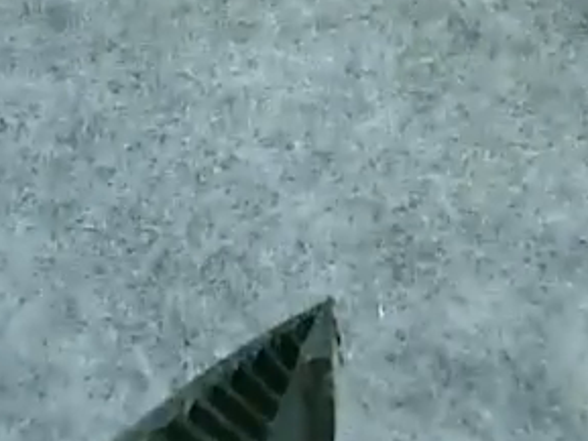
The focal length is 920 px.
Q: Depth of pixel (389, 78) from the viewer? (in inches) A rough figure will do. Number only.
A: 7
Q: how far is pixel (584, 108) from pixel (62, 118) in real life
(in inches) A rough figure will do. Number only.
A: 4
Q: From where this photo was taken, how far away is pixel (62, 118)? (in inches) A rough figure will do. Number only.
A: 8
